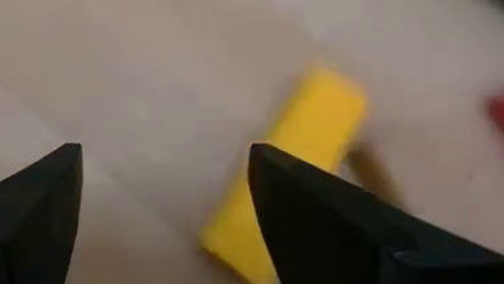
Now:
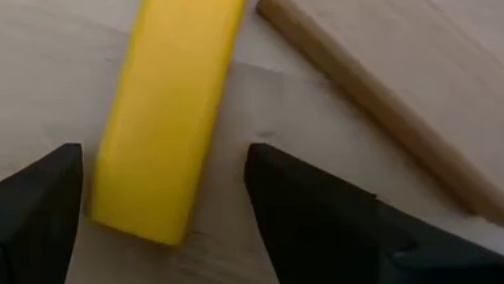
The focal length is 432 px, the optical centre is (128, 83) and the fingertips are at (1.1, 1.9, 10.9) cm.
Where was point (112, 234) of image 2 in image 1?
[208, 265]
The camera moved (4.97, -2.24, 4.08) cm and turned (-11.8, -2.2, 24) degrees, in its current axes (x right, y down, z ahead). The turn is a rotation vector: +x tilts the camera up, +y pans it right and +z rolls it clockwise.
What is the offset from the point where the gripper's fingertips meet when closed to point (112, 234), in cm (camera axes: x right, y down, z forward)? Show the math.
Match in image 1: (208, 265)
Lens distortion: small
Corrected for the turn = (208, 265) rotated by (11.8, 2.2, -24) degrees = (267, 123)
Disparity in x = 267 − 112 = 155 px
Pixels from centre = 267 − 128 = 139 px
Depth = (focal length × move right − pixels from centre × move ahead) / disparity = (432 × 4.97 − 139 × 4.08) / 155 = (2147.04 − 567.12) / 155 = 1579.92 / 155 = 10.2 cm
Right of the camera = (x − centre x) × depth / focal length = (112 − 128) × 10.2 / 432 = -0.4 cm
Down from the camera = (y − centre y) × depth / focal length = (234 − 83) × 10.2 / 432 = 3.6 cm
Offset = (right, down, depth) − fingertips = (-0.4, 3.6, 10.2) − (1.1, 1.9, 10.9) = (-1.5, 1.7, -0.7) cm
Between the fingers? maybe
